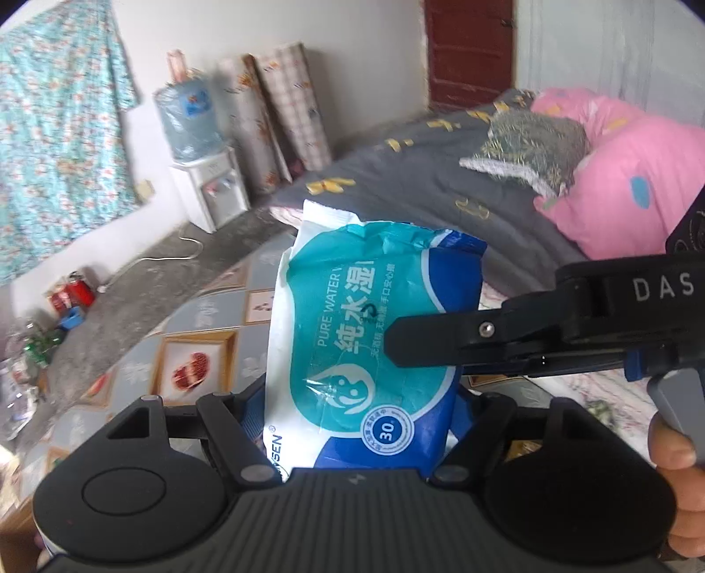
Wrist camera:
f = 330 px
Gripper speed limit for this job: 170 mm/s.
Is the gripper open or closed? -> Partly open, around the pack
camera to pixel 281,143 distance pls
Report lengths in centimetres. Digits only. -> 159.8
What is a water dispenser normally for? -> It is used to serve drinking water from a large bottle.
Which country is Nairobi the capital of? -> Kenya
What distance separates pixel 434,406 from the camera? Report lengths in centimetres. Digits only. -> 11.3
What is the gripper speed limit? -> The gripper speed limit is 170 mm/s.
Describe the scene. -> A black gripper is at a teal, white and blue soft pack in a lived-in room. Behind it are a bed with dark grey bedding and pink fabric, a water dispenser and rolled-up material against the wall. A floral cloth hangs on the left, and a hand is visible at the right edge.
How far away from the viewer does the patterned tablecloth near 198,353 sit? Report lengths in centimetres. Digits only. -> 41.2
